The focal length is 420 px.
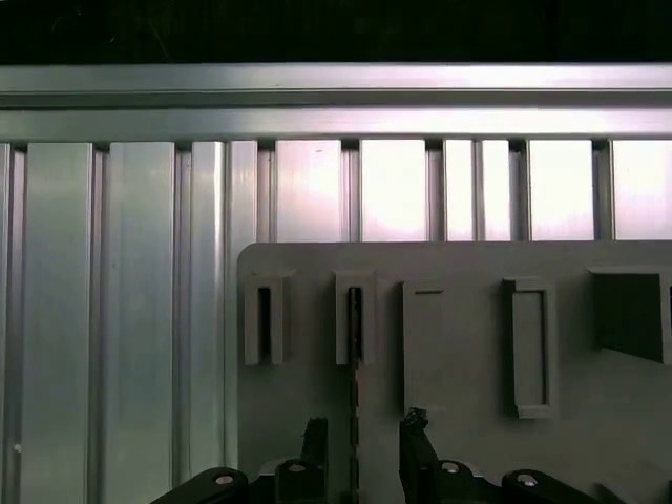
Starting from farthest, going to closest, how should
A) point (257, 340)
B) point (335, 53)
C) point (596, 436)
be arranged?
point (335, 53)
point (596, 436)
point (257, 340)

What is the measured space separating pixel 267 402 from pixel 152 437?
57 millimetres

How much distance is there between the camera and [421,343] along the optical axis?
0.581ft

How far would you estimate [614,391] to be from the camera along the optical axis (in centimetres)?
18.6

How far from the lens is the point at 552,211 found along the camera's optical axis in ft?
0.636

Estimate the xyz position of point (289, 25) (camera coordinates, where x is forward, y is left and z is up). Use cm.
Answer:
(98.1, 10.8, 55.1)

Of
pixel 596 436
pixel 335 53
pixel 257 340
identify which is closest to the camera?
pixel 257 340

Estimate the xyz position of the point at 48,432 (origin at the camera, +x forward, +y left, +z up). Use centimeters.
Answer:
(19.1, 13.2, -8.1)

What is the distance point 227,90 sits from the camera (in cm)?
19.5

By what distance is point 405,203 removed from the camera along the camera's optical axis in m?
0.194

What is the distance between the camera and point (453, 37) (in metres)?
0.983

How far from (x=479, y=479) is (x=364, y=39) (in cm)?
104.6

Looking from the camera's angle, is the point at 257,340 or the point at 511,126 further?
the point at 511,126

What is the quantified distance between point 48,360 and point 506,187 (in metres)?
0.229

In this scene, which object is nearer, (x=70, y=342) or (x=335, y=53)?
(x=70, y=342)

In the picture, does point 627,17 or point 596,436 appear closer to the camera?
point 596,436

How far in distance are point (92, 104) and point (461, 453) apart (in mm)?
237

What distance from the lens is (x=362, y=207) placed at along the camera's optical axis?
0.636 feet

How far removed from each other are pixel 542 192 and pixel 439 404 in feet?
0.357

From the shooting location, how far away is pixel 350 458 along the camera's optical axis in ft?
0.594

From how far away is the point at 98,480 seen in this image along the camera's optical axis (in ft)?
0.626

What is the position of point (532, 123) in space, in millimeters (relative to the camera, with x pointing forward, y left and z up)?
(195, -94, 64)

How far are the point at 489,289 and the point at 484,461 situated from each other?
0.077 m
